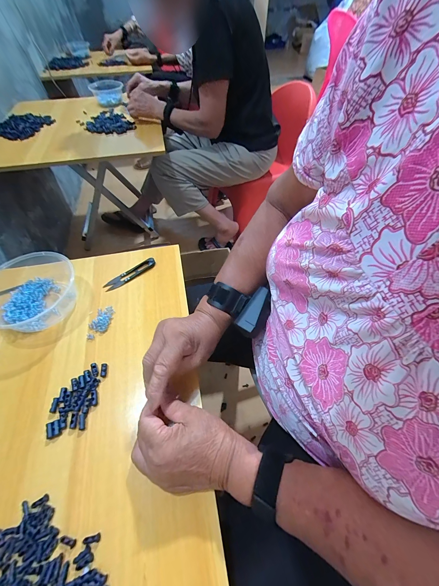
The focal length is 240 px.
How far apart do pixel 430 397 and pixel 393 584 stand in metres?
0.139

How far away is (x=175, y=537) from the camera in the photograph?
0.252 metres

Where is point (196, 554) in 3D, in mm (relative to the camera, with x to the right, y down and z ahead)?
(-23, 265, 245)

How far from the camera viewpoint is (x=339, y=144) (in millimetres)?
199

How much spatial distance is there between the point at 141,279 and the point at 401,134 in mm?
405

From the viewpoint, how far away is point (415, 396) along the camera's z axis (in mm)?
150

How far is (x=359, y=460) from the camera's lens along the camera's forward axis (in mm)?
179

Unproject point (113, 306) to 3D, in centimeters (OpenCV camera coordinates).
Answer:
(-18.3, 2.3, 41.6)

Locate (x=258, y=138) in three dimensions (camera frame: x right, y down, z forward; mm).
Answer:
(145, -565, 887)

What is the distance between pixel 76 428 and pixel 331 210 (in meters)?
0.381

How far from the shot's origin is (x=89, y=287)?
438 millimetres

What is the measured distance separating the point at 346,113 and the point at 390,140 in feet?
0.145

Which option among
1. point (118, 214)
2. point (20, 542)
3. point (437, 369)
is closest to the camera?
point (437, 369)

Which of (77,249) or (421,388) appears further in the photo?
(77,249)

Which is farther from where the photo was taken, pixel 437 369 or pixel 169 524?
pixel 169 524

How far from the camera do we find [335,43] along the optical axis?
157.6cm

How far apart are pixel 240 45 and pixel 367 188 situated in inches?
32.81

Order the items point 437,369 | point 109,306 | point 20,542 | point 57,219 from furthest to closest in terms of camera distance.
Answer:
point 57,219, point 109,306, point 20,542, point 437,369

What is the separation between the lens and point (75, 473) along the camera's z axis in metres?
0.284

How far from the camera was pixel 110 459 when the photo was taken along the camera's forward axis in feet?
0.957

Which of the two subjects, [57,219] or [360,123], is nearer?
[360,123]

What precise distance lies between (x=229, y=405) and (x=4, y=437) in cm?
59.4

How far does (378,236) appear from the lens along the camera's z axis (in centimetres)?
16.7
